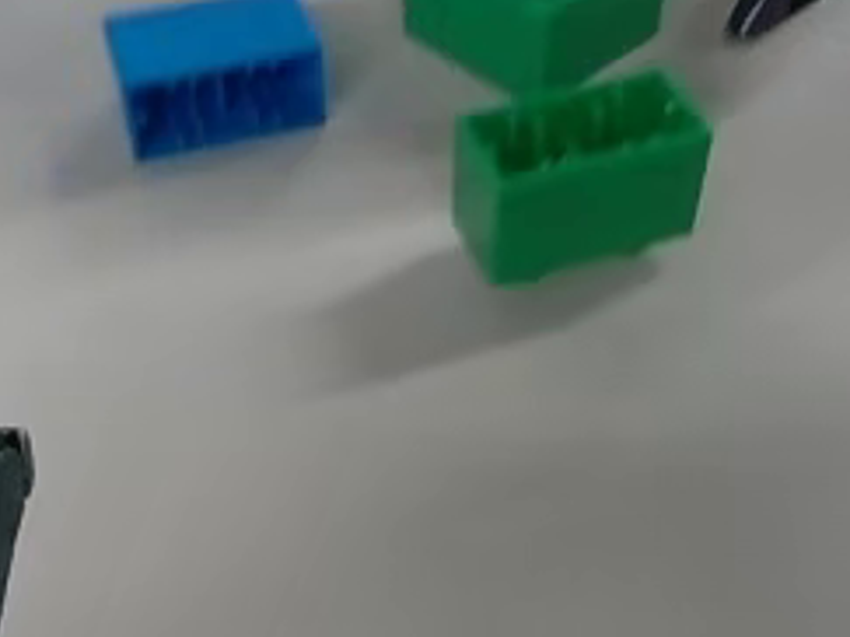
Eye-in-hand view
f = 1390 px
Prompt: If a sheet slid horizontally across the camera's lens and covered the green block at pixel (564, 176) before the blue block at pixel (215, 71), which side did it come in from, left or right?
Response: Right

Prompt: If the blue block at pixel (215, 71) swapped spots with whatever lies at the centre of the frame, would the blue block at pixel (215, 71) head left or right?
Response: Right

Prompt: Which thirds line could the green block at pixel (564, 176) reach without crossing the centre of the frame: right or left?
Response: Right

